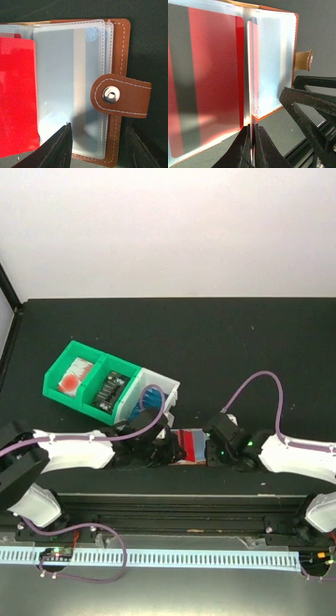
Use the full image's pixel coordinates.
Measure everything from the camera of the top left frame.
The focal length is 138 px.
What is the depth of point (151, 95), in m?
0.091
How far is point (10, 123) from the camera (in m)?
0.097
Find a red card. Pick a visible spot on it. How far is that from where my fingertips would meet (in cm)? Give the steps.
Where the fingertips would meet: at (99, 132), depth ≈ 9.6 cm
Red card: at (9, 101), depth ≈ 9.5 cm
Ahead = object depth − fingertip depth = 9.5 − 9.6 = -0.1 cm
Right of the fingertips ≈ -6.3 cm
Down from the fingertips ≈ -2.1 cm
Straight-line distance = √(ahead² + right² + down²) = √((-0.1)² + (-6.3)² + (-2.1)²) = 6.6 cm
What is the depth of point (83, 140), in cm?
9.8
